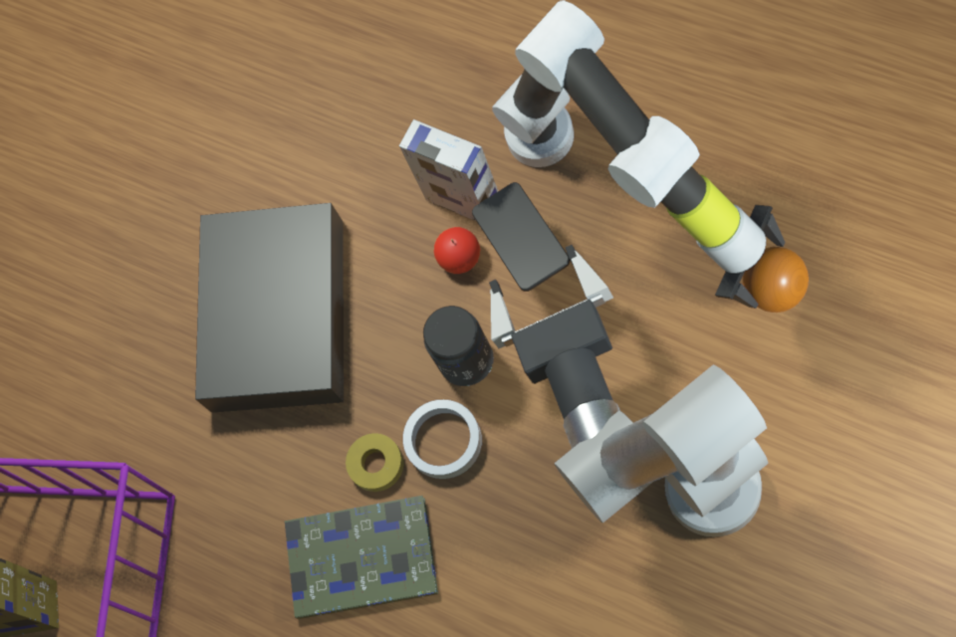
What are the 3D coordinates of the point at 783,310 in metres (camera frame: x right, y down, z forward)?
(0.367, -0.010, 1.921)

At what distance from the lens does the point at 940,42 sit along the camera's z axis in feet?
6.91

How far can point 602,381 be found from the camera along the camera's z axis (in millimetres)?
1861

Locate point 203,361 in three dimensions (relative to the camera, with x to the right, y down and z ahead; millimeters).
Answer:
(-353, 56, 2059)

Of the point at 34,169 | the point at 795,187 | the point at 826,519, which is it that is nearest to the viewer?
the point at 826,519

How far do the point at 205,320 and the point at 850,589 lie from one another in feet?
2.88

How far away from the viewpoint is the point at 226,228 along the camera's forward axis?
211.5 centimetres

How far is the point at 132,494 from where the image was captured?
2062 mm

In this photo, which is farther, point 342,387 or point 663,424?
point 342,387

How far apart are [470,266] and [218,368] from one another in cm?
35.1

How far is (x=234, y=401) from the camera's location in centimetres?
205.9

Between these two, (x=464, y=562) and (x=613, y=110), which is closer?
(x=613, y=110)

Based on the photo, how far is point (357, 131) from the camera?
7.231 ft

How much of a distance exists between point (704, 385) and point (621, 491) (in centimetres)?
19.1

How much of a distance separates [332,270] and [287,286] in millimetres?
62

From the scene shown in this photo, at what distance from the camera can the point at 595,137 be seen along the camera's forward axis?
214.3cm

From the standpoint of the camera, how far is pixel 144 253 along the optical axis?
86.50 inches
